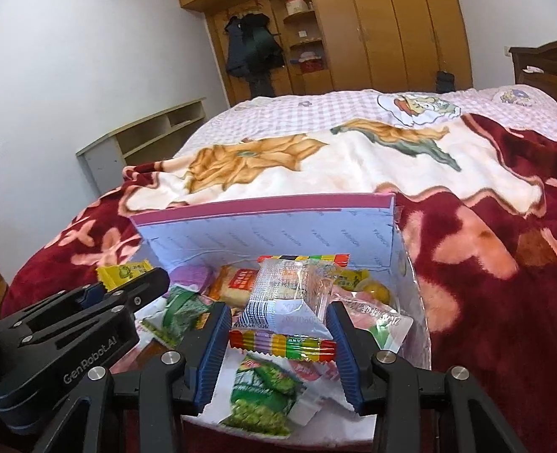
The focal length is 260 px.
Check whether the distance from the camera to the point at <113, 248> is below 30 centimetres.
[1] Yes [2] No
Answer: [2] No
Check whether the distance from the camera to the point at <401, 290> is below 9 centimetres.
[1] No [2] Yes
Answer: [1] No
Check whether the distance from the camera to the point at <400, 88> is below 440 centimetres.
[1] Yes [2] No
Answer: [1] Yes
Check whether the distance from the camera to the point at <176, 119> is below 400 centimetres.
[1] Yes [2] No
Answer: [1] Yes
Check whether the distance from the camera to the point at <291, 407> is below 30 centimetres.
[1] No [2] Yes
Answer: [2] Yes
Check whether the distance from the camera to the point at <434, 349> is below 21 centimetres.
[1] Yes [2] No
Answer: [1] Yes
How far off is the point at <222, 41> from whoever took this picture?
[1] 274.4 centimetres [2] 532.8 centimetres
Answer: [1] 274.4 centimetres
